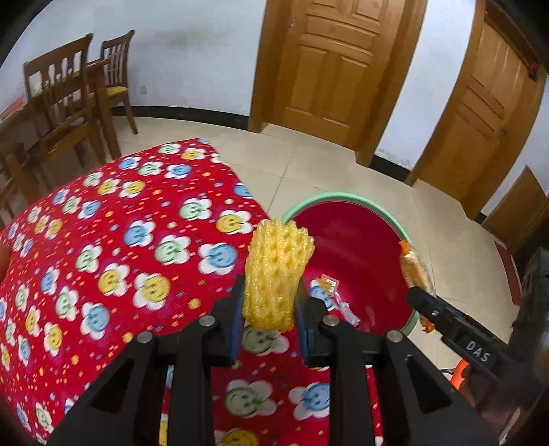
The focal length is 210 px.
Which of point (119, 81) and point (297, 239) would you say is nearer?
point (297, 239)

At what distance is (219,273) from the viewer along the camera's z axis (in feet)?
0.615

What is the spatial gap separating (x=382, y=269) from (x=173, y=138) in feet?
5.188

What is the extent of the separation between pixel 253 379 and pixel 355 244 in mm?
316

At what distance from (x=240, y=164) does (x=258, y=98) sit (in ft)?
1.801

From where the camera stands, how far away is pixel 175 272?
18.1cm

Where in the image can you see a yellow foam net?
[276, 274]

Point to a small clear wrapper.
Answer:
[347,310]

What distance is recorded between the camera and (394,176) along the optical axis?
1.429 meters

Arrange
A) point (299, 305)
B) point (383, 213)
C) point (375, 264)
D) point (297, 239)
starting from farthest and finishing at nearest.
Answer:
point (375, 264) > point (383, 213) > point (297, 239) > point (299, 305)

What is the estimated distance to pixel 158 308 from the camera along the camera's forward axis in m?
0.156

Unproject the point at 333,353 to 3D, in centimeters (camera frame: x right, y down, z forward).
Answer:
(2.1, 4.4, 6.1)

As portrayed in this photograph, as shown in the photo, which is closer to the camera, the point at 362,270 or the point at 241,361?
the point at 241,361

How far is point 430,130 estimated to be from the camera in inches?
41.74

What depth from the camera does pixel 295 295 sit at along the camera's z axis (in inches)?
3.81

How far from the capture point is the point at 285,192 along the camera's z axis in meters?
1.132

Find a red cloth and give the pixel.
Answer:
(103, 257)

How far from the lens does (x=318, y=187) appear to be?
1.207 m

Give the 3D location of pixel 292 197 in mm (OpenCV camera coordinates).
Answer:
(106, -156, 1112)

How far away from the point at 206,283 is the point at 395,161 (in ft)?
5.376
